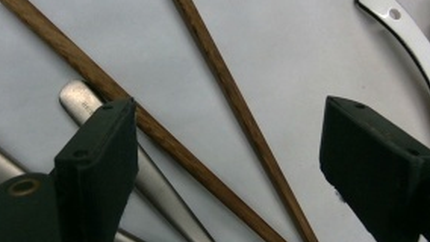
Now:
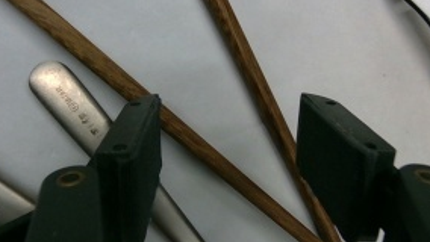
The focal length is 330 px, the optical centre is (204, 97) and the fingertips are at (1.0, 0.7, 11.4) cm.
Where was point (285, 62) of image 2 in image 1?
[274, 77]
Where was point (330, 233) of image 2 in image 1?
[312, 241]
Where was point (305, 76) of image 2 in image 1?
[292, 89]
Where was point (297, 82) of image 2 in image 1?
[285, 94]
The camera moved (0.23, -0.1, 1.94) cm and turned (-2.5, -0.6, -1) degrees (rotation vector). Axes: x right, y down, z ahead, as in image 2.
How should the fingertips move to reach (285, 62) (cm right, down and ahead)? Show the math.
Match in image 1: (274, 77)
Lens distortion: small
Corrected for the turn = (274, 77) rotated by (2.5, 0.6, 1) degrees = (278, 64)
Parallax in x = 278 − 285 = -7 px, too small to triangulate
Depth by eye ≈ 13.3 cm
Right of the camera = (x − centre x) × depth / focal length = (285 − 204) × 13.3 / 330 = 3.3 cm
Down from the camera = (y − centre y) × depth / focal length = (62 − 97) × 13.3 / 330 = -1.4 cm
Offset = (right, down, depth) − fingertips = (3.3, -1.4, 13.3) − (1.0, 0.7, 11.4) = (2.3, -2.1, 1.9) cm
Between the fingers? no
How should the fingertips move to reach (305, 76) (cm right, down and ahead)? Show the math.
Match in image 1: (292, 89)
Lens distortion: small
Corrected for the turn = (292, 89) rotated by (2.5, 0.6, 1) degrees = (296, 76)
Parallax in x = 296 − 305 = -9 px, too small to triangulate
Depth by eye ≈ 13.6 cm
Right of the camera = (x − centre x) × depth / focal length = (305 − 204) × 13.6 / 330 = 4.2 cm
Down from the camera = (y − centre y) × depth / focal length = (76 − 97) × 13.6 / 330 = -0.9 cm
Offset = (right, down, depth) − fingertips = (4.2, -0.9, 13.6) − (1.0, 0.7, 11.4) = (3.2, -1.6, 2.2) cm
Between the fingers? no
